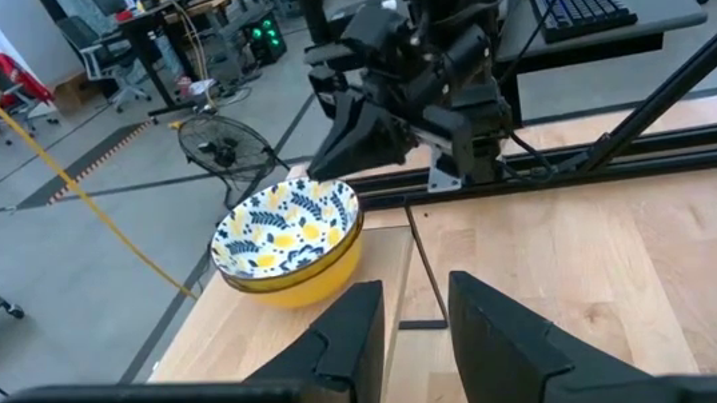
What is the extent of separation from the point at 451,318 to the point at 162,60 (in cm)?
471.8

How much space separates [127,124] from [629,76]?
4.459 m

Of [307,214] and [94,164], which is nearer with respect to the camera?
[307,214]

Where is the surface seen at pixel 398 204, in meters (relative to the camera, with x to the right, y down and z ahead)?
(0.062, 0.006, 0.663)

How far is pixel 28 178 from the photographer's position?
4145 millimetres

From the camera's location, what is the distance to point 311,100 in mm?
3449

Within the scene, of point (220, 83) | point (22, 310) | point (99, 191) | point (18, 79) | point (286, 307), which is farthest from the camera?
point (18, 79)

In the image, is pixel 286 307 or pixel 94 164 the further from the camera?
pixel 94 164

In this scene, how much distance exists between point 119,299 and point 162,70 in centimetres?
285.9

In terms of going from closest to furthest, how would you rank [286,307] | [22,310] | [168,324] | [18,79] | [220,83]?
[286,307], [168,324], [22,310], [220,83], [18,79]

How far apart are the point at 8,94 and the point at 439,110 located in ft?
21.965

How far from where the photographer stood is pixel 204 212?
256.3 cm

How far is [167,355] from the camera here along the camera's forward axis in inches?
13.88

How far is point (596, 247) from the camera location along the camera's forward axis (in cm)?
48.5

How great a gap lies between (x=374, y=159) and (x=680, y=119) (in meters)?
0.516

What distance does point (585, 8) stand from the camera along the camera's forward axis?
80.4 cm

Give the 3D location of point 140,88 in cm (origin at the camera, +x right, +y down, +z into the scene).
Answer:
(-243.5, -126.1, 491.4)

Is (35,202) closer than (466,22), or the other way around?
(466,22)

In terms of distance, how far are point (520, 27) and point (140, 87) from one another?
4980mm

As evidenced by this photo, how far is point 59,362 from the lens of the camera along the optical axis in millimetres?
1870

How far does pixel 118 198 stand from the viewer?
10.239ft

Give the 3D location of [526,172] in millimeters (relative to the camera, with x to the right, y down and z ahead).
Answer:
(240, -41, 610)

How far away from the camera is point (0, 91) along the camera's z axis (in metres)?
5.324
